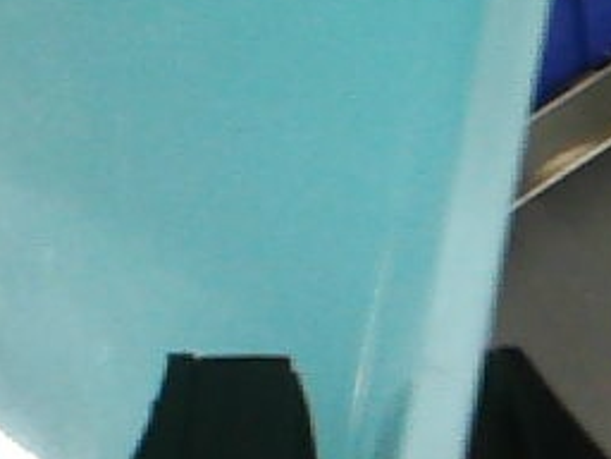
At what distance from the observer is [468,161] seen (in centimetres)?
10.9

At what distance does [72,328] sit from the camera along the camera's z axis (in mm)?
174

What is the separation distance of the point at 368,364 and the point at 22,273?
55 mm

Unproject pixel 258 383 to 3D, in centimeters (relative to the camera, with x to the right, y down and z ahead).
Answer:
(-0.4, 1.3, 10.5)

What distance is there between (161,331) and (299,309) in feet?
0.067

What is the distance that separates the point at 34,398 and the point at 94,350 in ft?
0.034

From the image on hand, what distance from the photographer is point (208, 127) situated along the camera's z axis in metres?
0.182

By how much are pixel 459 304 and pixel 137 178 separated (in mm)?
89

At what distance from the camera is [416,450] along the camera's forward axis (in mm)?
92

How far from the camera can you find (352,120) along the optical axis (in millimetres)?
181

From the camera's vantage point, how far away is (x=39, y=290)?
0.573 ft

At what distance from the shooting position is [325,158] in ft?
0.591

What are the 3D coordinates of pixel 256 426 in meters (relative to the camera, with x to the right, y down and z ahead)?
(-0.004, 0.016, 0.099)

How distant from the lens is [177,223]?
17.7 cm

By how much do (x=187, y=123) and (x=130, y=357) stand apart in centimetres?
3.6

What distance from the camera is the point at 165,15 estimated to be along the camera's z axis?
0.186 meters

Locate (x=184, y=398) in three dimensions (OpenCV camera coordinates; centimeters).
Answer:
(-1.0, 1.4, 10.3)
